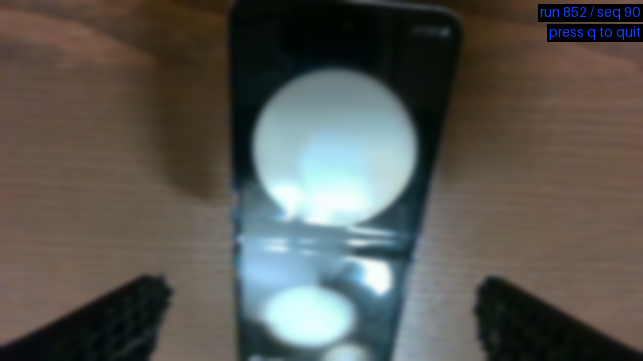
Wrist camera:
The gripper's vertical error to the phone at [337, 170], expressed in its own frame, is 0.026 m up.
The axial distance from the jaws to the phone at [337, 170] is 0.032 m.
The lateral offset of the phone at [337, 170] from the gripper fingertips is 0.005 m to the right.
